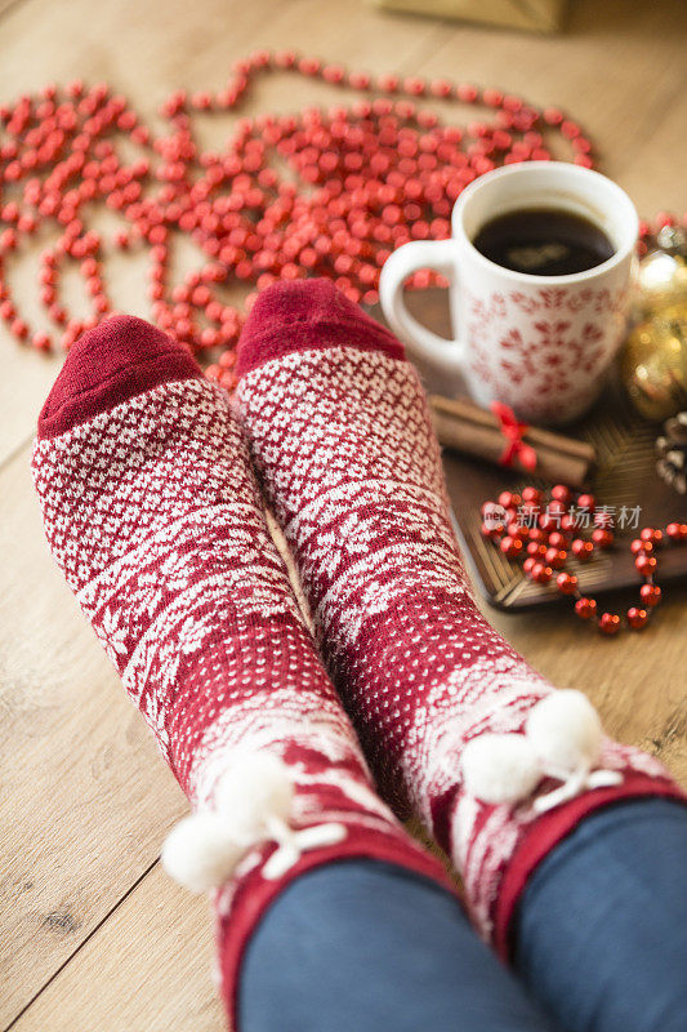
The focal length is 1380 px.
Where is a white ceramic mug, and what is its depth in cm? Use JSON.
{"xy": [523, 308], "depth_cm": 58.7}
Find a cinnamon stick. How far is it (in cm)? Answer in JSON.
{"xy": [493, 441], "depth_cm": 62.5}
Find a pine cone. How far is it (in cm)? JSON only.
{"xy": [673, 453], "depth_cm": 61.4}
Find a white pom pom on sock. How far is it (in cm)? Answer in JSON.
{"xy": [242, 826], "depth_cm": 43.9}
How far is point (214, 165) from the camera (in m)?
0.771
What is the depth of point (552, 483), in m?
0.626
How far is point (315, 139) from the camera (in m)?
0.768
